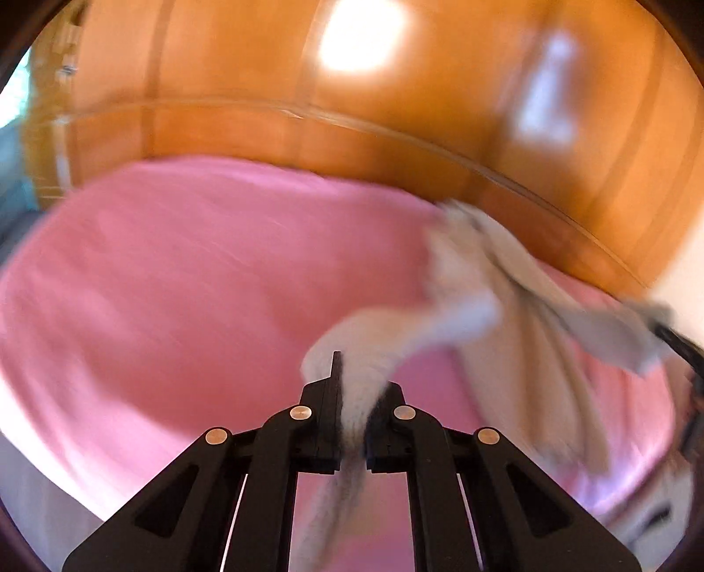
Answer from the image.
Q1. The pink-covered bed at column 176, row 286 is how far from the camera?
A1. 26.1 cm

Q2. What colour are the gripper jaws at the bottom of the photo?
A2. Black

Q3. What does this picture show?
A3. A gripper is holding a pale cloth above a pink-covered surface, with glossy wooden panels behind it.

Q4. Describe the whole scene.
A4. A gripper at the bottom of the view holds part of a light grey-beige cloth over a flat surface covered in pink fabric. The cloth stretches to the right, where another dark tool appears to hold its other end. Shiny wooden panels run along the back, reflecting bright light.

